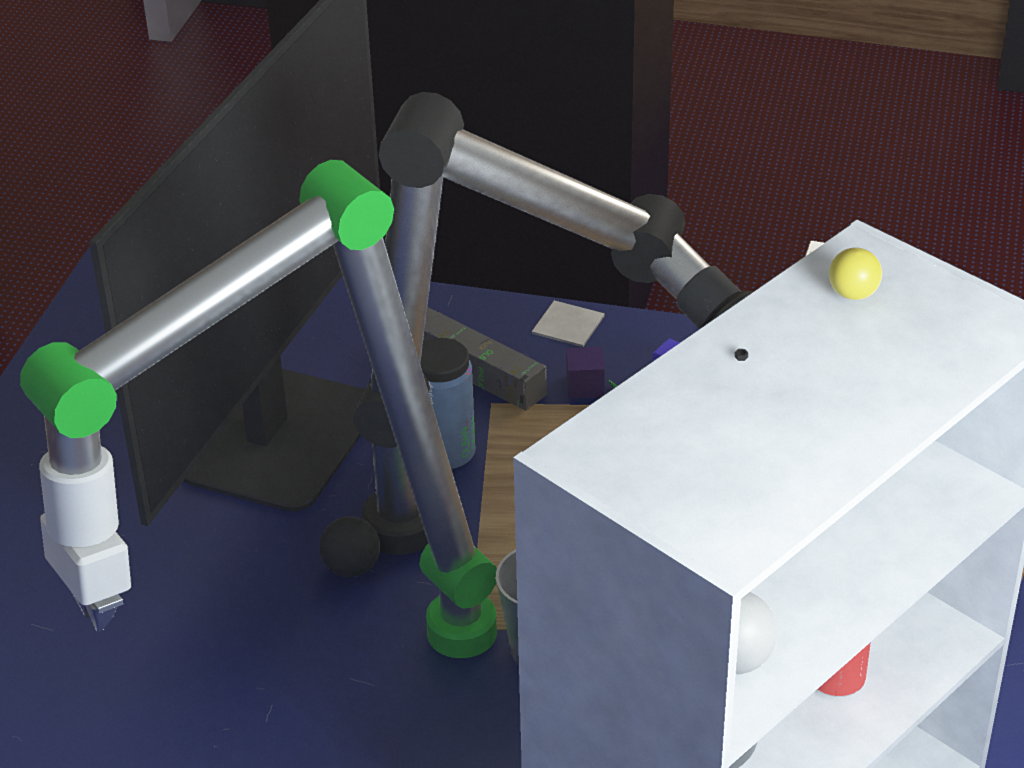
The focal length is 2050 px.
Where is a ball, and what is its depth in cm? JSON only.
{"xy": [349, 546], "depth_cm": 217.7}
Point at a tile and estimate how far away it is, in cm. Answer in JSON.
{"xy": [568, 323], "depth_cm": 255.3}
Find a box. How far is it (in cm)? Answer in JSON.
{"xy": [493, 362], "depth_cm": 243.0}
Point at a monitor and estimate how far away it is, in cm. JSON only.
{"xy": [206, 220], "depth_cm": 208.5}
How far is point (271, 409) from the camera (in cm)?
236.5
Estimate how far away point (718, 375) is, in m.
1.609
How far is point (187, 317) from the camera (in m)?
1.674
